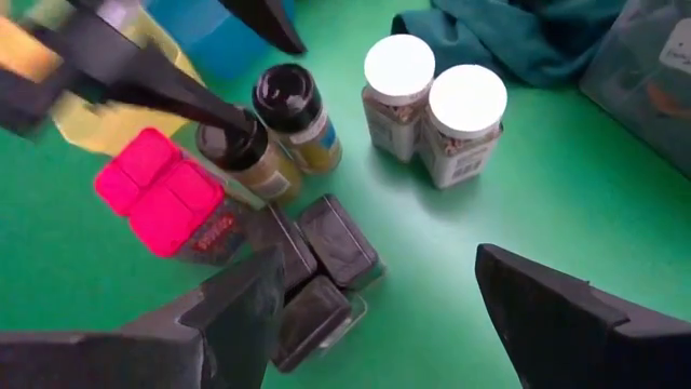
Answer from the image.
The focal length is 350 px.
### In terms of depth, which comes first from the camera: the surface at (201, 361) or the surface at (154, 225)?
The surface at (201, 361)

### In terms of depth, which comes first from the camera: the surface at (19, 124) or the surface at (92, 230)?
The surface at (19, 124)

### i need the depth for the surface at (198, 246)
Roughly 267 millimeters

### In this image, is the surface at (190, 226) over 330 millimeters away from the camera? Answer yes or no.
No

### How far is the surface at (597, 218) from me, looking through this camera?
Roughly 278 millimeters

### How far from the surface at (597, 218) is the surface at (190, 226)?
Roughly 312 millimeters

